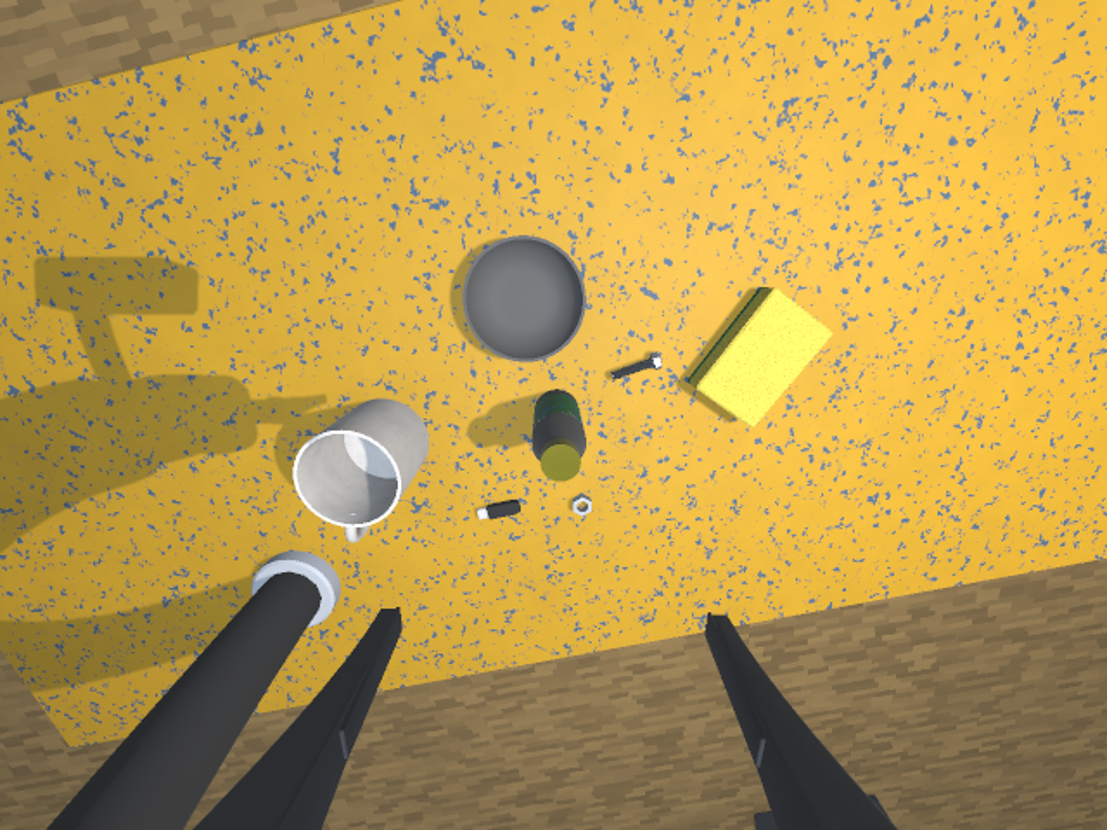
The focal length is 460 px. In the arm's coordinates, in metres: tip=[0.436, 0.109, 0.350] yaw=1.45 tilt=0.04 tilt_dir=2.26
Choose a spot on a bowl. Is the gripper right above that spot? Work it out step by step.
Bowl: at (524, 298)
Where the gripper would land: (547, 353)
Gap right in the image ≈ -0.022 m
Gap up in the image ≈ 0.048 m
Image right, in the arm's axes = (cos(yaw), sin(yaw)) = (cos(1.45), sin(1.45)) = (0.121, 0.993)
Image up, in the arm's axes = (-sin(yaw), cos(yaw)) = (-0.993, 0.121)
Move = gap right · image right + gap up · image up = -0.022 · (0.121, 0.993) + 0.048 · (-0.993, 0.121) = (-0.050, -0.016) m
Target = tip + move = (0.436, 0.109) + (-0.050, -0.016) = (0.386, 0.093) m
Distance to move = √((-0.050)² + (-0.016)²) = 0.052 m
Lined up (within 0.02 m)? 0.052 ≥ 0.02, so no
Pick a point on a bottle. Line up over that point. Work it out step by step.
Bottle: at (557, 434)
Where the gripper would land: (547, 353)
Gap right in the image ≈ 0.008 m
Gap up in the image ≈ -0.048 m
Image right, in the arm's axes = (cos(yaw), sin(yaw)) = (cos(1.45), sin(1.45)) = (0.121, 0.993)
Image up, in the arm's axes = (-sin(yaw), cos(yaw)) = (-0.993, 0.121)
Move = gap right · image right + gap up · image up = 0.008 · (0.121, 0.993) + (-0.048) · (-0.993, 0.121) = (0.049, 0.002) m
Target = tip + move = (0.436, 0.109) + (0.049, 0.002) = (0.485, 0.111) m
Distance to move = √(0.049² + 0.002²) = 0.049 m
Lined up to begin with (within 0.02 m)? 0.049 ≥ 0.02, so no
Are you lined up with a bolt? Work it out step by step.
Bolt: at (639, 367)
Where the gripper would land: (547, 353)
Gap right in the image ≈ 0.089 m
Gap up in the image ≈ -0.015 m
Image right, in the arm's axes = (cos(yaw), sin(yaw)) = (cos(1.45), sin(1.45)) = (0.121, 0.993)
Image up, in the arm's axes = (-sin(yaw), cos(yaw)) = (-0.993, 0.121)
Move = gap right · image right + gap up · image up = 0.089 · (0.121, 0.993) + (-0.015) · (-0.993, 0.121) = (0.026, 0.087) m
Target = tip + move = (0.436, 0.109) + (0.026, 0.087) = (0.462, 0.196) m
Distance to move = √(0.026² + 0.087²) = 0.091 m
Lined up (within 0.02 m)? 0.091 ≥ 0.02, so no
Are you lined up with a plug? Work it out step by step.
Plug: at (499, 509)
Where the gripper would land: (547, 353)
Gap right in the image ≈ -0.051 m
Gap up in the image ≈ -0.170 m
Image right, in the arm's axes = (cos(yaw), sin(yaw)) = (cos(1.45), sin(1.45)) = (0.121, 0.993)
Image up, in the arm's axes = (-sin(yaw), cos(yaw)) = (-0.993, 0.121)
Move = gap right · image right + gap up · image up = -0.051 · (0.121, 0.993) + (-0.170) · (-0.993, 0.121) = (0.163, -0.071) m
Target = tip + move = (0.436, 0.109) + (0.163, -0.071) = (0.599, 0.038) m
Distance to move = √(0.163² + (-0.071)²) = 0.178 m
Lined up (within 0.02 m)? 0.178 ≥ 0.02, so no
